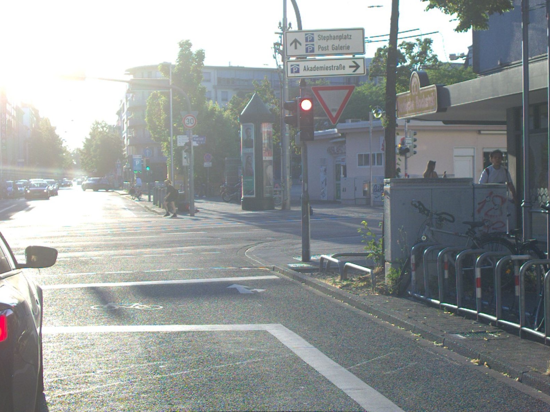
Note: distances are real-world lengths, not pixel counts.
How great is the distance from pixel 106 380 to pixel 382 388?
6.90 feet

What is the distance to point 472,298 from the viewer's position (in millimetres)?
12833

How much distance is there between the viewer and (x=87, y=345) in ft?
36.7

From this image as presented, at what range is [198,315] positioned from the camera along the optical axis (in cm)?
1382

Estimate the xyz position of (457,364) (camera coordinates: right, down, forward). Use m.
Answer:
(1.57, 1.36, 10.14)

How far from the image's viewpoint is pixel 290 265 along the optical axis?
21.2m

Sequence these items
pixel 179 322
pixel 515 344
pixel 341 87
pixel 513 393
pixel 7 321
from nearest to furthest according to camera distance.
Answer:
pixel 7 321
pixel 513 393
pixel 515 344
pixel 179 322
pixel 341 87

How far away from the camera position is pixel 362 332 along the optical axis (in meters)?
12.3

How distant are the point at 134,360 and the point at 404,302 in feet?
16.6

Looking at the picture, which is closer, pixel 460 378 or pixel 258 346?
pixel 460 378

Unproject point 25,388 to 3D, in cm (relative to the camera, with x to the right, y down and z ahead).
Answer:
(-104, 75, 489)

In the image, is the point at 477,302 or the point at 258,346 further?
the point at 477,302

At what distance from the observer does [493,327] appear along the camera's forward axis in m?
11.9

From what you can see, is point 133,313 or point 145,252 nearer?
point 133,313

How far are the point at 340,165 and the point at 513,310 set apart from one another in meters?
55.0

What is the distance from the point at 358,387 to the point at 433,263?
5.03 metres

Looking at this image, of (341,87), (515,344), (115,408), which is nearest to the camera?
(115,408)

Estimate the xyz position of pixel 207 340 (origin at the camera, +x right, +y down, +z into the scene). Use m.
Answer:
(-0.67, 1.32, 11.63)

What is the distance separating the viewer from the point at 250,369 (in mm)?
9868

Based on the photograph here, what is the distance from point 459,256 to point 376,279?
2.19 meters

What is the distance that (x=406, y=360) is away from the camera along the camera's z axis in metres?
10.4

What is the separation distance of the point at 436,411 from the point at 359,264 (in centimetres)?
1259

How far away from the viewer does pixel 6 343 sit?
493 cm
